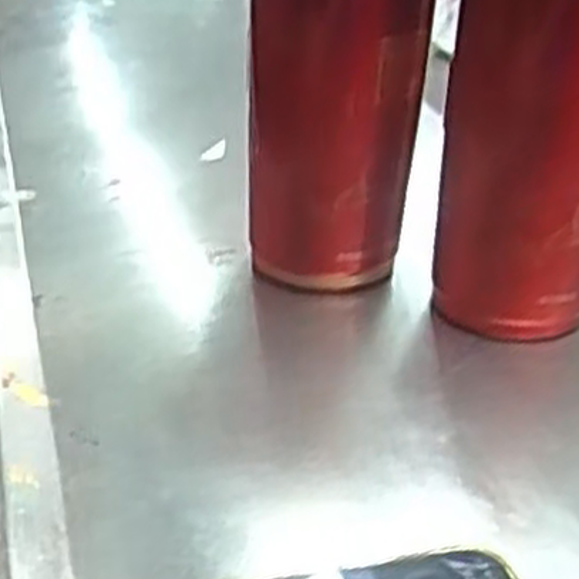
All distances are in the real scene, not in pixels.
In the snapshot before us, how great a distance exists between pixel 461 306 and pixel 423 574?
184mm

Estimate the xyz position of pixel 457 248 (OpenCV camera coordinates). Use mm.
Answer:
(78, -18, 537)

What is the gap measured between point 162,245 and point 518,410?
1.096 metres

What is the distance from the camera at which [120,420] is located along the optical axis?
17.99 inches

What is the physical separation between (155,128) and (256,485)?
101.5cm

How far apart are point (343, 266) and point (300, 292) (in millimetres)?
24

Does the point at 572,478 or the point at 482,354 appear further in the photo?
the point at 482,354

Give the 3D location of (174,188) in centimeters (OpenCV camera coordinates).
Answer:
(-15.1, -13.0, 148.1)

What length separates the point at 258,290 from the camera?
564 mm

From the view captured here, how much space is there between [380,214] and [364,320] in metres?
0.051

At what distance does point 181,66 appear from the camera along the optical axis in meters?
1.308

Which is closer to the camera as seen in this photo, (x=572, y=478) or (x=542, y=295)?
(x=572, y=478)

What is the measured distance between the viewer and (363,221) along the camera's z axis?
0.542m

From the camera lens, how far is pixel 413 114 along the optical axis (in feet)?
1.783

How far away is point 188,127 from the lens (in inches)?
54.98

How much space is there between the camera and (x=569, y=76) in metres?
0.482

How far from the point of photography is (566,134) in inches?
19.03

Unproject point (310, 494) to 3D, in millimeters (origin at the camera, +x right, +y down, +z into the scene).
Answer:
(8, 76, 410)

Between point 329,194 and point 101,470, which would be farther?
point 329,194

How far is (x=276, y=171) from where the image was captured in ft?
1.961

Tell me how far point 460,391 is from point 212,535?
5.61 inches
